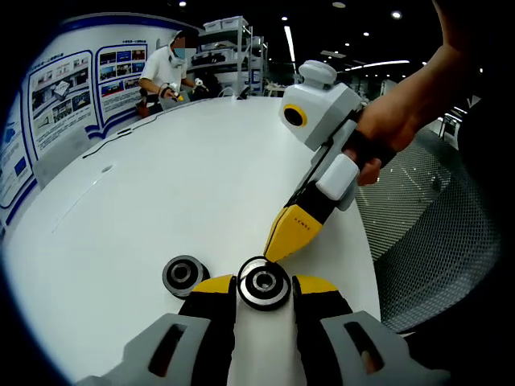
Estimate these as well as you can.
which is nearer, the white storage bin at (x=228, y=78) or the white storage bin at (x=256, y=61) The white storage bin at (x=228, y=78)
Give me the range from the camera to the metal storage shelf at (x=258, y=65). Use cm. 265 centimetres
